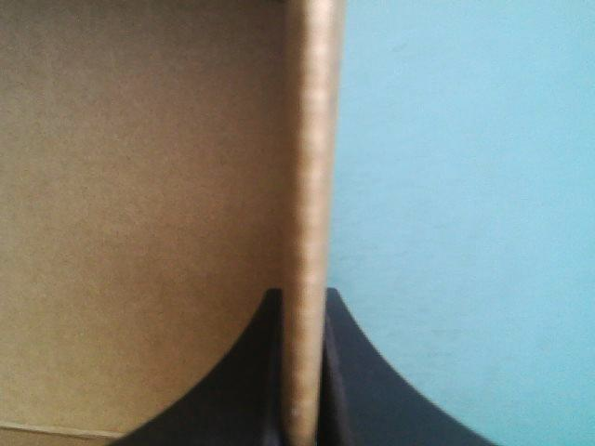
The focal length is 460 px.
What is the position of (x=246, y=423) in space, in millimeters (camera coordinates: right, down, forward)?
(-7, 31, 64)

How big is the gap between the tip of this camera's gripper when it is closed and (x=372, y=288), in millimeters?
184

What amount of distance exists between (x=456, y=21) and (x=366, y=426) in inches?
11.89

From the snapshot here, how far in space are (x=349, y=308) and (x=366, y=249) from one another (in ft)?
0.129

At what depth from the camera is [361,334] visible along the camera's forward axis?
9.3cm

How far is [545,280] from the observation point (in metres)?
0.306

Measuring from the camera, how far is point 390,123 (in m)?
0.304

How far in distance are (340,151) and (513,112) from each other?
117 mm

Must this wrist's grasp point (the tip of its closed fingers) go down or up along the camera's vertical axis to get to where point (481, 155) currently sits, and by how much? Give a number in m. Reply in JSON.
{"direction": "up", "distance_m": 0.062}

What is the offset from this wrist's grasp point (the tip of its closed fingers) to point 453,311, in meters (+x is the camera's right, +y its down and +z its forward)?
(0.101, 0.040, 0.178)

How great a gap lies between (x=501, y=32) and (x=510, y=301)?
178mm

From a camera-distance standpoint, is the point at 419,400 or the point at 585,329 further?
the point at 585,329

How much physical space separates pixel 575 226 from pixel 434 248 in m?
0.097

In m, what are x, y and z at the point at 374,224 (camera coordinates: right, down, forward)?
(0.051, 0.015, 0.301)

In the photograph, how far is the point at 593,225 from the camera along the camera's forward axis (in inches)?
12.19

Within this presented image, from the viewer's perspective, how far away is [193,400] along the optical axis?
0.071 metres

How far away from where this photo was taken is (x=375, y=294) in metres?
0.298

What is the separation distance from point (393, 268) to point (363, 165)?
0.070 m

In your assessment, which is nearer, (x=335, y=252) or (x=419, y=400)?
(x=419, y=400)

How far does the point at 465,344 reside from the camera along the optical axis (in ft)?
0.982

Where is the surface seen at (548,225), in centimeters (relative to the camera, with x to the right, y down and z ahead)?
(16.8, 1.6, 30.8)

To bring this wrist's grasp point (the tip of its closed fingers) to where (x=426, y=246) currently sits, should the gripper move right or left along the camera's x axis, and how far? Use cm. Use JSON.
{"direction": "right", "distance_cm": 8.4}

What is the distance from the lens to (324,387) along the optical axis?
0.080m

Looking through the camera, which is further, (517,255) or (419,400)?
(517,255)

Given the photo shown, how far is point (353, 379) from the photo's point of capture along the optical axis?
7.8 cm
